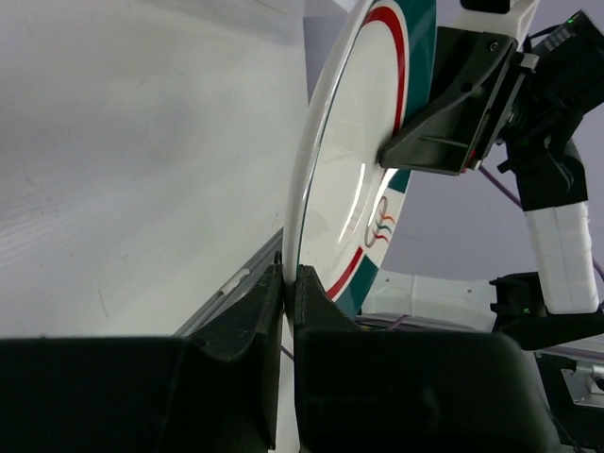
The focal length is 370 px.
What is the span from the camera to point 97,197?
30.9 centimetres

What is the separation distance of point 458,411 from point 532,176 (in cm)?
37.7

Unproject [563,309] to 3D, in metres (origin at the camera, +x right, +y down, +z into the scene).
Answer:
(0.324, 0.097, 0.455)

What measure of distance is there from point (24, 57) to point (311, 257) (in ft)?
0.783

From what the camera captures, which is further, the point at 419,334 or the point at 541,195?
the point at 541,195

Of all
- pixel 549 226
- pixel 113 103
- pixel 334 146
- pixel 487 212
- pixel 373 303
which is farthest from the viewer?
pixel 487 212

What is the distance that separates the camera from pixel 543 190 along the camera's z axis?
34.6 centimetres

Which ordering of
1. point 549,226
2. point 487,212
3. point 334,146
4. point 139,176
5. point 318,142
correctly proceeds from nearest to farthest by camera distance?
point 318,142 → point 334,146 → point 139,176 → point 549,226 → point 487,212

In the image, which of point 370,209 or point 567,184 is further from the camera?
point 567,184

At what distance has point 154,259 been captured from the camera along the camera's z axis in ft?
1.241

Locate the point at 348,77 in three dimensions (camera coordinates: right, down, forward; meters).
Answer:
(0.020, -0.069, 0.165)

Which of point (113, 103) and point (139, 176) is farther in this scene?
point (139, 176)

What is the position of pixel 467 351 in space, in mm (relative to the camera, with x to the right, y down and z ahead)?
(15, 11, 33)

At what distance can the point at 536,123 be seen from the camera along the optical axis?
0.330 meters

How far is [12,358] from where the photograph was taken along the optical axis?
33 mm

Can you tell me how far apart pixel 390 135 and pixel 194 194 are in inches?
10.67

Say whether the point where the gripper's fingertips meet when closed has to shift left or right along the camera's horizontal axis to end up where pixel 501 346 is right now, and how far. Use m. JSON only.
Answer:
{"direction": "right", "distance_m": 0.024}

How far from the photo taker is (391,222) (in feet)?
0.918

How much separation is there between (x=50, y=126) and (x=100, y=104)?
0.050 metres

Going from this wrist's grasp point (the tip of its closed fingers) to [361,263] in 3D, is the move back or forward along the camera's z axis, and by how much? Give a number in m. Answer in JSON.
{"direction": "forward", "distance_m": 0.104}

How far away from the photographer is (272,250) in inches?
25.50

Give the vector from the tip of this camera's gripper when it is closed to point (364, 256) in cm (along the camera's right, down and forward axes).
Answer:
(4.7, 0.1, 10.7)

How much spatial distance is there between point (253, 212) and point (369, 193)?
1.165 feet

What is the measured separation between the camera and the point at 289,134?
0.679 metres

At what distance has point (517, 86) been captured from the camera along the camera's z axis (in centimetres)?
26.7

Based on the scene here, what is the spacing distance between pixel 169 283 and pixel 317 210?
27.3cm

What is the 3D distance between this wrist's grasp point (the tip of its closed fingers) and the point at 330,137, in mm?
69
